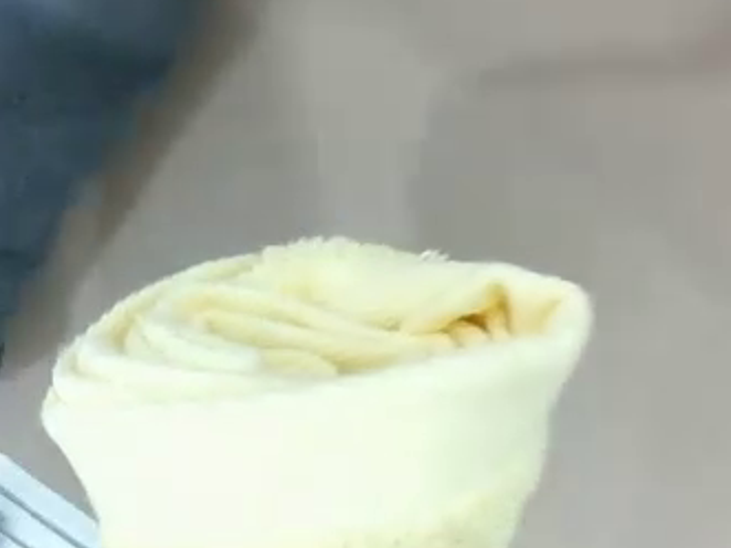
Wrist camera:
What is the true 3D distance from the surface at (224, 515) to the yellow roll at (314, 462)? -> 13 millimetres
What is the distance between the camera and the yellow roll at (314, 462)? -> 88 millimetres
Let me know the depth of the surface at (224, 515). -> 90 millimetres
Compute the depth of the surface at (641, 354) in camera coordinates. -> 281 millimetres
